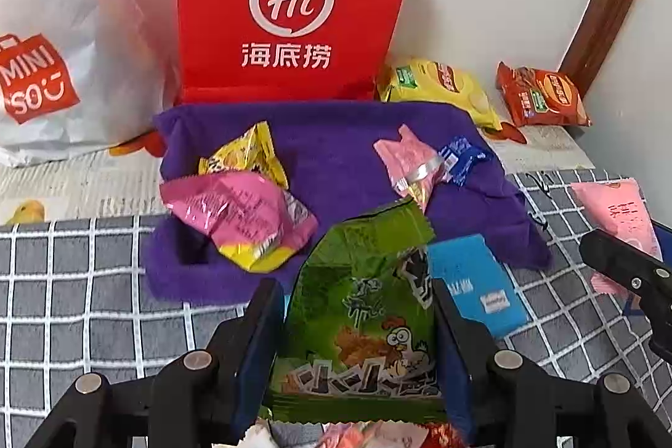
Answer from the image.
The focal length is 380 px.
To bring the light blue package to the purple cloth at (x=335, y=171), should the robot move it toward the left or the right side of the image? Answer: left
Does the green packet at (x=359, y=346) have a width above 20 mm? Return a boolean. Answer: true
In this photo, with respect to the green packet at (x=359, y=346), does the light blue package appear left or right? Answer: right
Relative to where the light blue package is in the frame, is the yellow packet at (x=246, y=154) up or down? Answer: up
